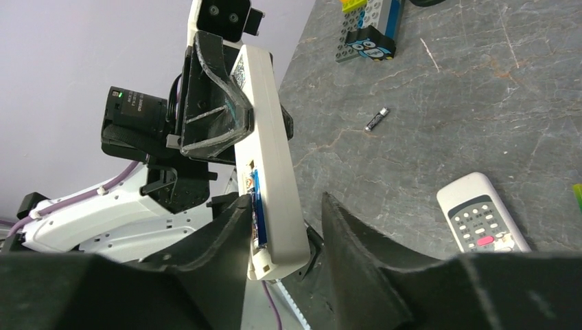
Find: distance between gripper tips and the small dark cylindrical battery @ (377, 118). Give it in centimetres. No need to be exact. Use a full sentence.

The Euclidean distance from the gripper fingertips to the small dark cylindrical battery @ (377, 118) is 33 centimetres.

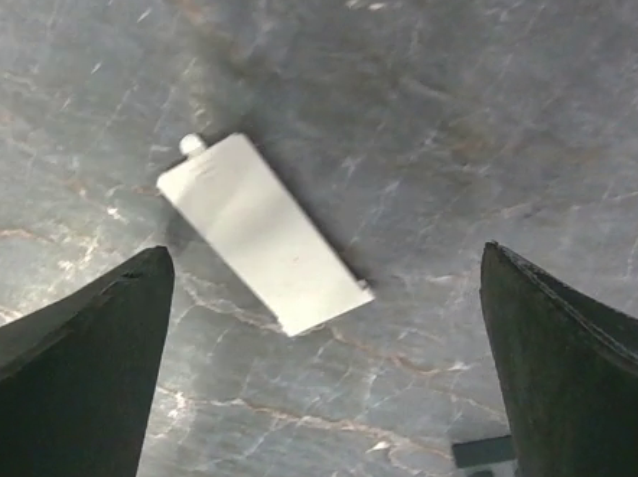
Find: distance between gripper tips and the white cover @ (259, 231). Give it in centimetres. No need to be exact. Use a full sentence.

The Euclidean distance from the gripper fingertips to the white cover @ (259, 231) is 2 centimetres.

